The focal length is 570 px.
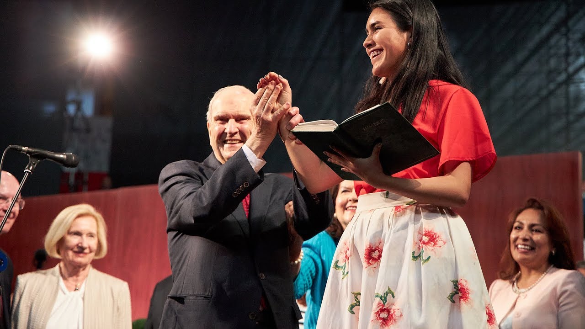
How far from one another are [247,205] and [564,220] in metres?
2.04

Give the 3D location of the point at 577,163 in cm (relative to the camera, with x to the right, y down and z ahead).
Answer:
(168, -1, 334)

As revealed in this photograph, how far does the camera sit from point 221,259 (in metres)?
1.89

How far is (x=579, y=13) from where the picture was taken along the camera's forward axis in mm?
6535

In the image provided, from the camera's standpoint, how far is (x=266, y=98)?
186 centimetres

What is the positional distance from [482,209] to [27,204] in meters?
4.68

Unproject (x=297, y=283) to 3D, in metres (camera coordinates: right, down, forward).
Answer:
(0.02, 0.57, 2.70)

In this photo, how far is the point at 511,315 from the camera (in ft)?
10.2

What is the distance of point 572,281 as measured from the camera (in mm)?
3006

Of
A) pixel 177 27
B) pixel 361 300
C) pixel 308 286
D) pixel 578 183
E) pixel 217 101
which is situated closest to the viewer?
pixel 361 300

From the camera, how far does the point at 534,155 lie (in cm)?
354

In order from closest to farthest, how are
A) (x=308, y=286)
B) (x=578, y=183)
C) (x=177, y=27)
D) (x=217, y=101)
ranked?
(x=217, y=101) < (x=308, y=286) < (x=578, y=183) < (x=177, y=27)

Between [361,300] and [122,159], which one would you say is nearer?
[361,300]

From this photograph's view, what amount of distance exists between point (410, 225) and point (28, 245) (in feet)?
18.3

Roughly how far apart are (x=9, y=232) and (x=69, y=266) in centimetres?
297

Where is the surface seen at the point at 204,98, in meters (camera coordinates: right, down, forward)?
(-1.16, -0.88, 7.48)

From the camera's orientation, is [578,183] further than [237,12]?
No

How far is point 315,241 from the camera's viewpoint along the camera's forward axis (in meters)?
2.99

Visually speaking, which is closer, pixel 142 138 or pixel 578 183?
pixel 578 183

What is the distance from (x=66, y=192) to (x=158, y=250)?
8.26 ft

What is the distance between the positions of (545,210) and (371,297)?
228 cm

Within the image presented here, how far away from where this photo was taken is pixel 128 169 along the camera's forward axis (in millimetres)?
8188

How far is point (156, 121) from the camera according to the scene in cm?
805
